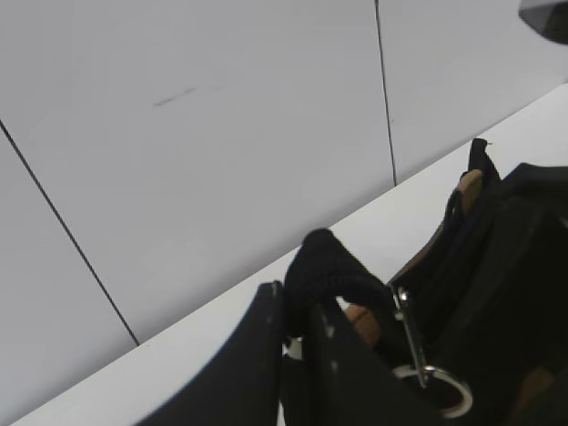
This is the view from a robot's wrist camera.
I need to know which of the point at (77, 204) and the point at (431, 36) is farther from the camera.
The point at (431, 36)
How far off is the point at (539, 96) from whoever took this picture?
73.4 cm
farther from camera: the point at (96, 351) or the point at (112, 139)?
The point at (96, 351)
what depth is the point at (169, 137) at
42.6 cm
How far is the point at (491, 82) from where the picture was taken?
65.3 cm
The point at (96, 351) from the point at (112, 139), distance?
22.7 cm
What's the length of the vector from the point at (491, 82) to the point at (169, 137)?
48.6 cm
